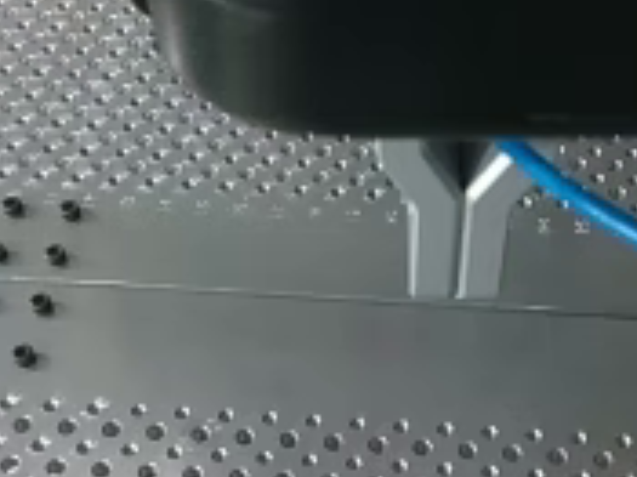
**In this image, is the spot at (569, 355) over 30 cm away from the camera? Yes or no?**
Yes.

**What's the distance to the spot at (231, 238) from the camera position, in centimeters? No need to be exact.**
~57 cm.

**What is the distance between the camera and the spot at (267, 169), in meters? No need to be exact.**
~0.60 m.

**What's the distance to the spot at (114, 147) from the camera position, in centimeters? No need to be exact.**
~61 cm.

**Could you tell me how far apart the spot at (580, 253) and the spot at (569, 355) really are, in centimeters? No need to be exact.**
~6 cm.

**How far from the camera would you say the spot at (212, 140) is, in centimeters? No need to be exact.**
~61 cm.

